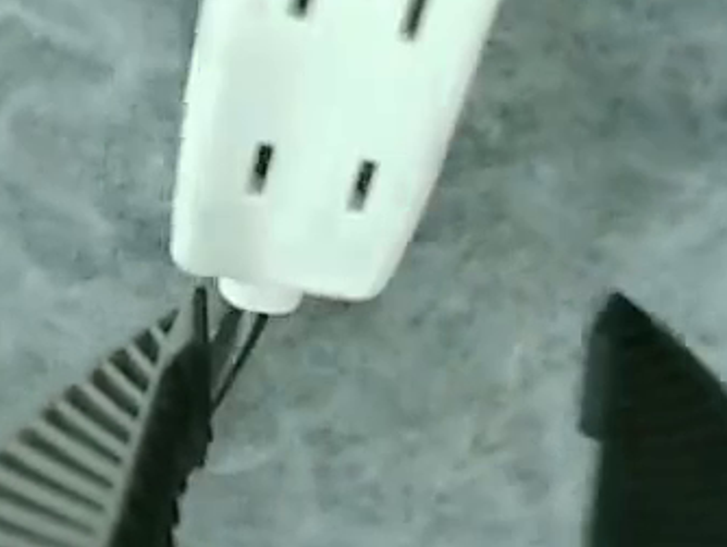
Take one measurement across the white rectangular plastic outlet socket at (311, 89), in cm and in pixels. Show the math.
Physical size ≈ 3.0 cm
Edge pixels: (191, 67), (456, 117)
Size in pixels = √((456 − 191)² + (117 − 67)²) = 270 px
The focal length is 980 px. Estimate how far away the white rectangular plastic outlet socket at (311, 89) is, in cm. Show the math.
Distance = focal length × physical size ÷ size in pixels = 980 × 3.0 ÷ 270 = 10.9 cm
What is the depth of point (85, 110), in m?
0.130
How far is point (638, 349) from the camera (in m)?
0.104
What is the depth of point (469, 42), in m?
0.104
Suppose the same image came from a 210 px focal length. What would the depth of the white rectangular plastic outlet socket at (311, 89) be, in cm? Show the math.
Distance = focal length × physical size ÷ size in pixels = 210 × 3.0 ÷ 270 = 2.3 cm
